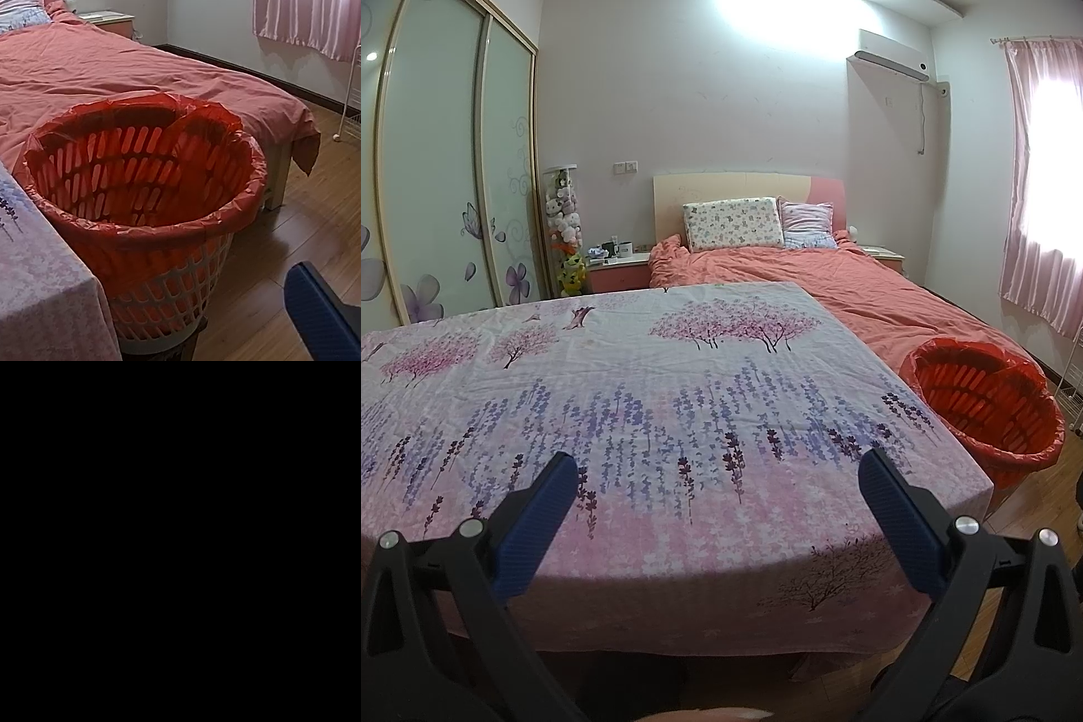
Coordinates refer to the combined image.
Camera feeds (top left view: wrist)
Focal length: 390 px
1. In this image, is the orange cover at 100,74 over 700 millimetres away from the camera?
yes
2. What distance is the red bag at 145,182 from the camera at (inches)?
22.2 inches
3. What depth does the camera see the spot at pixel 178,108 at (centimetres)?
50.6 centimetres
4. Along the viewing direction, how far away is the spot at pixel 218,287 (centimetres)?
116.1 centimetres
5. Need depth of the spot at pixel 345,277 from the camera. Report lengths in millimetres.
1202 millimetres
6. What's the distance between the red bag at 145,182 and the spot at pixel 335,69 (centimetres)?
217.7 centimetres
